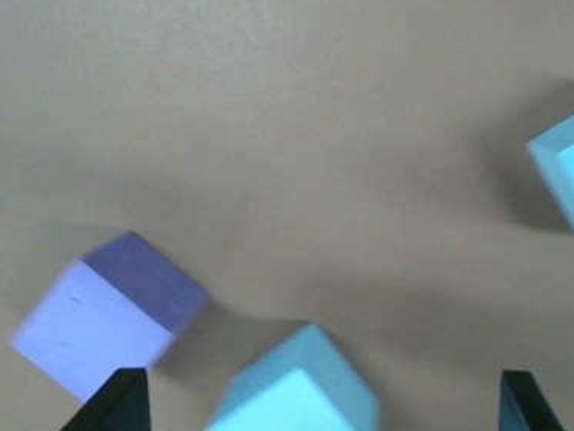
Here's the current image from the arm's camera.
Q1. Cutting away the image from the bottom up, is the light blue block at (293,424) gone before the purple block at (113,314)?
A1. yes

Q2. If you scatter-plot the objects' pixel coordinates on matplotlib's default y-up axes without inverting them, which of the light blue block at (293,424) or the purple block at (113,314) is plotted higher?
A2. the light blue block

Q3. To set a cup at the far right of the pair in the image, next to which object should it go, the light blue block at (293,424) or the purple block at (113,314)?
A3. the light blue block

Q4. Suppose the image is rotated so its right edge becomes the top edge. Would the light blue block at (293,424) be below or above the purple block at (113,314)?
A4. above

